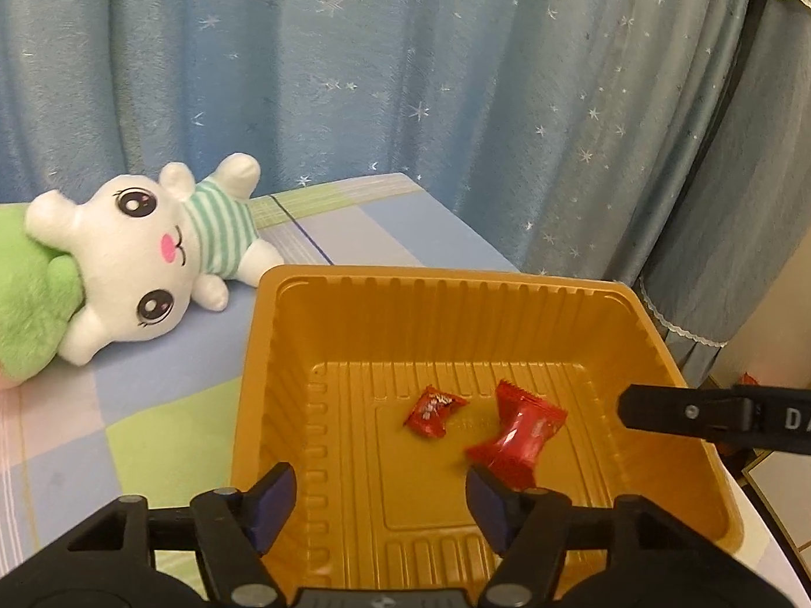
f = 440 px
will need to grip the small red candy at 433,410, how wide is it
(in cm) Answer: 2.3 centimetres
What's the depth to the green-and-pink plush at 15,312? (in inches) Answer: 8.0 inches
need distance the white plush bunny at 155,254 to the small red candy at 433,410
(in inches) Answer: 8.3 inches
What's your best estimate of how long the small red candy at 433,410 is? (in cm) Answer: 3.3 centimetres
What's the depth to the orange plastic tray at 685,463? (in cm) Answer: 22.2 centimetres
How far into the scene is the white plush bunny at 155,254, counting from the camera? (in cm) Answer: 25.8 centimetres
